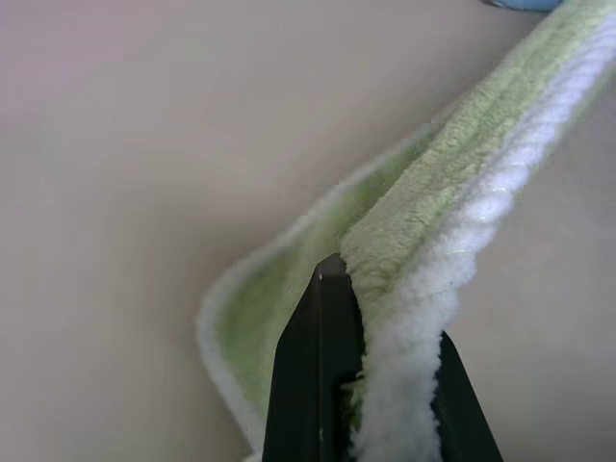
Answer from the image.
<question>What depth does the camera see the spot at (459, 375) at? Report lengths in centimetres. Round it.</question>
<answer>Approx. 6 cm.</answer>
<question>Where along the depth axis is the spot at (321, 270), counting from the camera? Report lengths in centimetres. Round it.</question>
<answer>Approx. 7 cm.</answer>
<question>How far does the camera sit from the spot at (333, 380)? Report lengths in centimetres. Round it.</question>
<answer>Approx. 6 cm.</answer>
